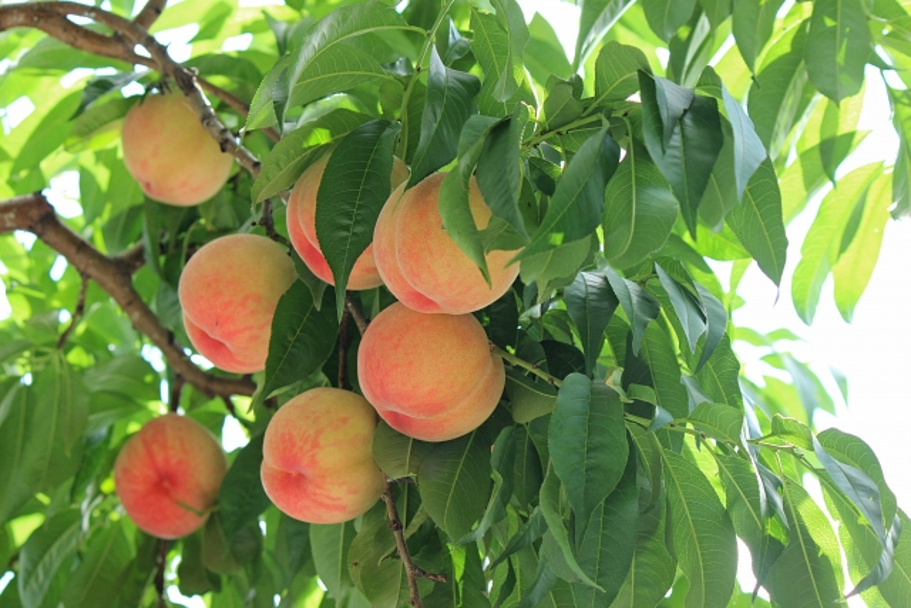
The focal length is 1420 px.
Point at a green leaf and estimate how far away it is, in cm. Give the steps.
Position in the image: (353, 197)
Endpoints: (339, 319), (373, 121)
Size in pixels = √((373 − 339)² + (319 − 121)²) = 201 px
True size ≈ 9.6 cm
Distance = focal length × true size ÷ size in pixels = 1420 × 9.6 ÷ 201 = 67.8 cm
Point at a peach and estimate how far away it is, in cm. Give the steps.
Position in the image: (429, 372)
Endpoints: (362, 339), (496, 406)
Size in pixels = √((496 − 362)² + (406 − 339)²) = 150 px
True size ≈ 7.5 cm
Distance = focal length × true size ÷ size in pixels = 1420 × 7.5 ÷ 150 = 71.0 cm
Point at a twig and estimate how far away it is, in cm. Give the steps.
Position in the image: (343, 348)
Endpoints: (342, 388), (346, 308)
Size in pixels = √((346 − 342)² + (388 − 308)²) = 80 px
True size ≈ 4.5 cm
Distance = focal length × true size ÷ size in pixels = 1420 × 4.5 ÷ 80 = 79.9 cm
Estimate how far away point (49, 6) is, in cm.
95.8
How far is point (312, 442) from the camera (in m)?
0.754
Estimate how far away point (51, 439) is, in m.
0.981
